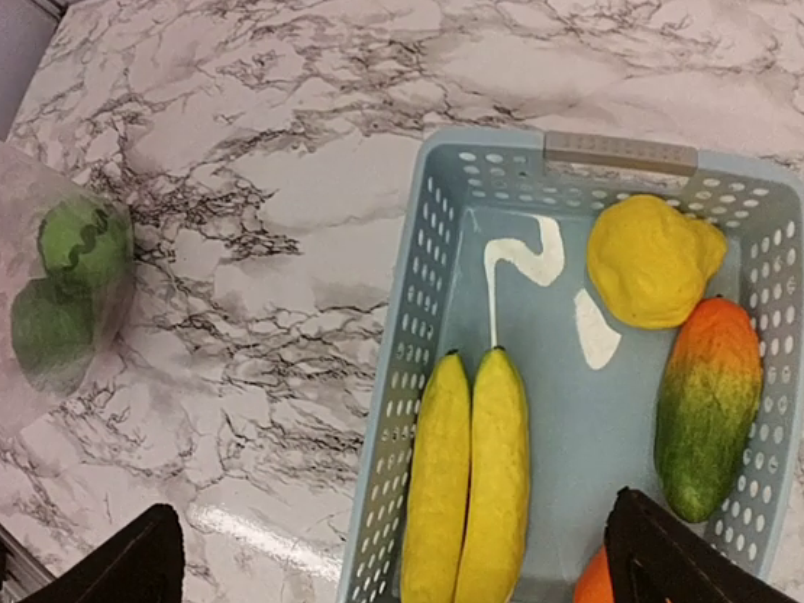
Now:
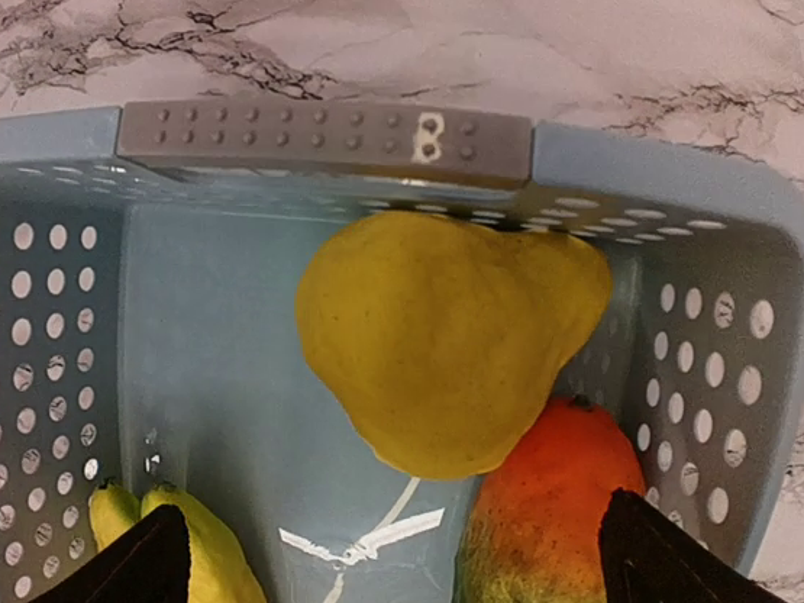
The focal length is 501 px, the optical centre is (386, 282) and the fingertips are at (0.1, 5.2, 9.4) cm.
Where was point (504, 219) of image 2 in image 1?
[680, 205]
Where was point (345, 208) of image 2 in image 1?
[604, 202]
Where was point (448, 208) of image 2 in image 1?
[657, 195]
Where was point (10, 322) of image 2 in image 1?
[428, 237]
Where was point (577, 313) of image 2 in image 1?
[713, 249]
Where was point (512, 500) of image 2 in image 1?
[695, 333]
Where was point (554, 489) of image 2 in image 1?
[714, 322]
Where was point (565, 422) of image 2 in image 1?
[713, 301]
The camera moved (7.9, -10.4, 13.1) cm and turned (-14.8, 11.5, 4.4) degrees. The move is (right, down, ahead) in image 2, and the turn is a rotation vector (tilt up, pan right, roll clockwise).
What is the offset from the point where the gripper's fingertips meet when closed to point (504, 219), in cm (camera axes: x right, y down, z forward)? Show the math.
Same point in image 1: (680, 205)
Lens distortion: too large to triangulate
Depth ≈ 12.3 cm
Right of the camera = (x − centre x) × depth / focal length = (504 − 386) × 12.3 / 501 = 2.9 cm
Down from the camera = (y − centre y) × depth / focal length = (219 − 282) × 12.3 / 501 = -1.5 cm
From the fingertips = (right, down, depth) − fingertips = (2.9, -1.5, 12.3) − (0.1, 5.2, 9.4) = (2.8, -6.7, 2.9) cm
Between the fingers? no
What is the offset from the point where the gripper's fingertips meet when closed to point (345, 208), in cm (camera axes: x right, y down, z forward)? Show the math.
Same point in image 1: (604, 202)
Lens distortion: too large to triangulate
Depth ≈ 13.8 cm
Right of the camera = (x − centre x) × depth / focal length = (345 − 386) × 13.8 / 501 = -1.1 cm
Down from the camera = (y − centre y) × depth / focal length = (208 − 282) × 13.8 / 501 = -2.0 cm
From the fingertips = (right, down, depth) − fingertips = (-1.1, -2.0, 13.8) − (0.1, 5.2, 9.4) = (-1.2, -7.2, 4.4) cm
Between the fingers? no
